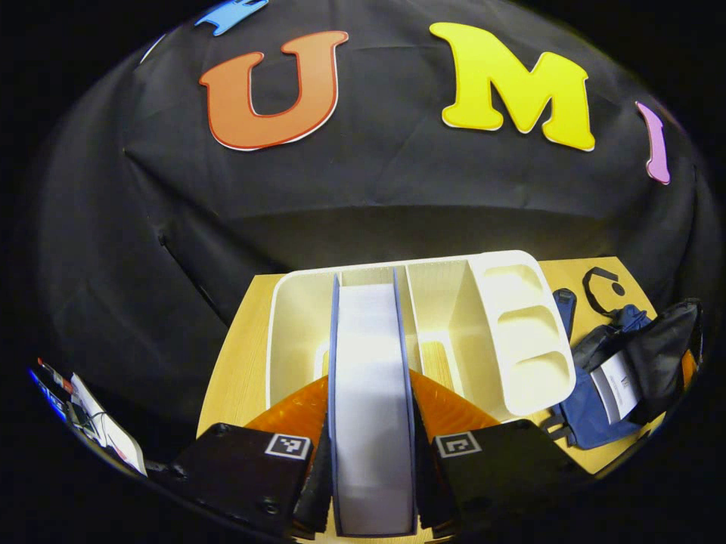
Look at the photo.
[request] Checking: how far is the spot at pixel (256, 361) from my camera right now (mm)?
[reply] 391 mm
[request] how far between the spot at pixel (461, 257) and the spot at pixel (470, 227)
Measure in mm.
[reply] 215 mm
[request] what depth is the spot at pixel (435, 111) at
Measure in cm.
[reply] 31.6 cm
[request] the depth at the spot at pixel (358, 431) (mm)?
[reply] 88 mm
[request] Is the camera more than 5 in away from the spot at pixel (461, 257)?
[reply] yes
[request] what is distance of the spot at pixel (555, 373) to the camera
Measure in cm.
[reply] 18.3 cm
